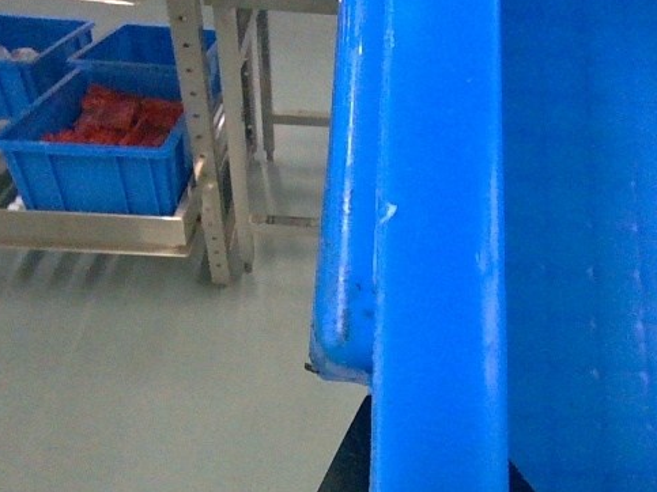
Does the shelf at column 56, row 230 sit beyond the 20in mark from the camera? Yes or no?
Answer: Yes.
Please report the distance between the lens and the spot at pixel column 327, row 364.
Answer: 7.5cm.
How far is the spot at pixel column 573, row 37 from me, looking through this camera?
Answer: 25.8cm.
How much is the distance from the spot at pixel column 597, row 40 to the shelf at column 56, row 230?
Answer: 125.3cm.
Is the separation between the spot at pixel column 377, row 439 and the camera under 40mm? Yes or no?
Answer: No.
